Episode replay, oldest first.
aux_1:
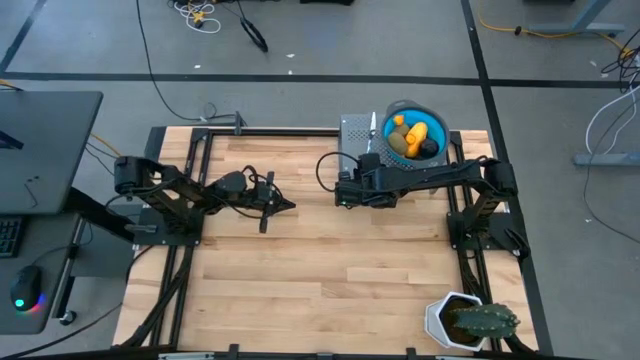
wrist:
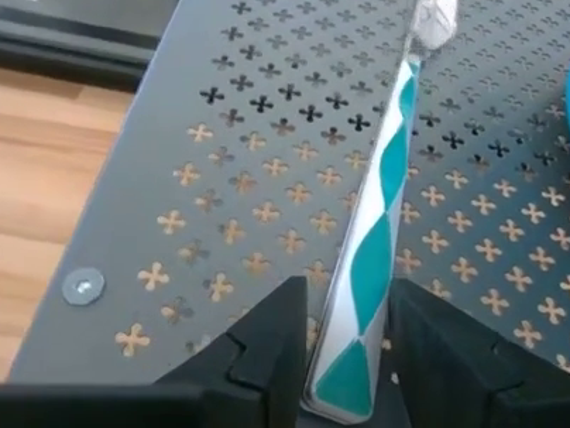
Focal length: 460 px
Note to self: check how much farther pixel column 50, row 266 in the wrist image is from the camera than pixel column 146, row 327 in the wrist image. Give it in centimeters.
16.8
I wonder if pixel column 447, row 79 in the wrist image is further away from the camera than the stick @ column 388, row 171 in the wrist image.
yep
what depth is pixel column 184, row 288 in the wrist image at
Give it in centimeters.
11.6
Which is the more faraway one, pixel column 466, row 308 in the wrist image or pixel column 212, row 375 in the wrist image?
pixel column 466, row 308 in the wrist image
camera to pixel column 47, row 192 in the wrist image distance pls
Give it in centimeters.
30.5
